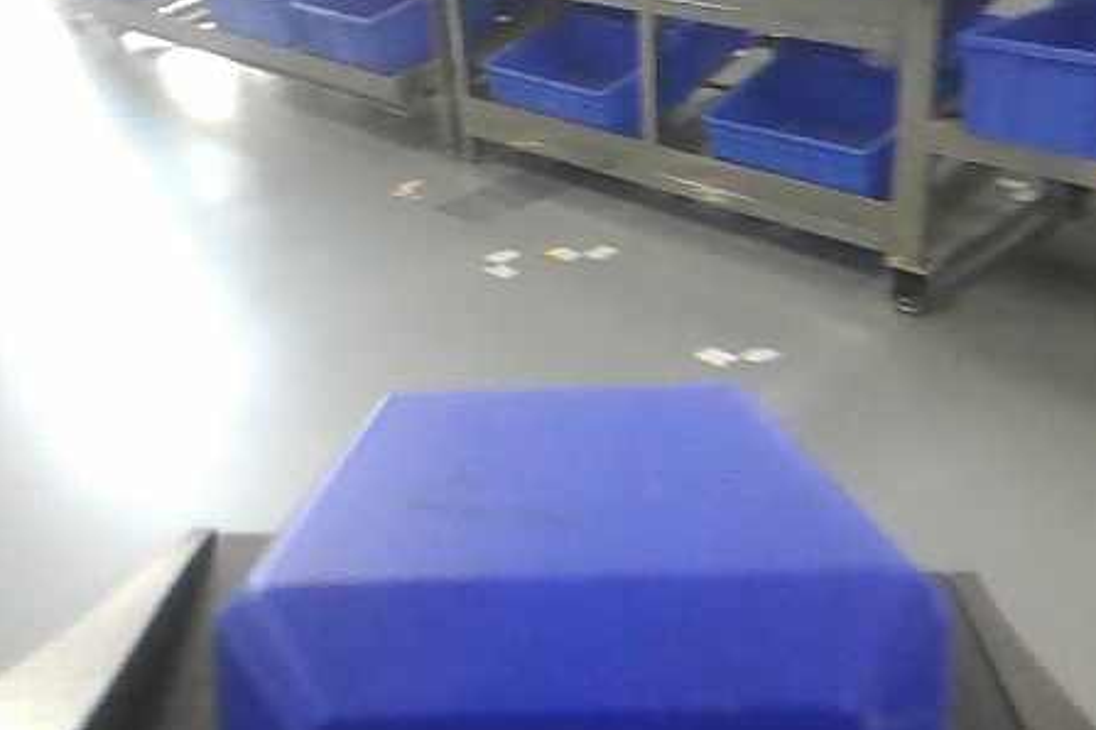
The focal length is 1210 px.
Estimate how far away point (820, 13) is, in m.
2.269
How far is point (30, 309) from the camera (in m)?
2.530
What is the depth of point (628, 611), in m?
0.078
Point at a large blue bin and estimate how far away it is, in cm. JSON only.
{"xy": [587, 682], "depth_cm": 7.3}
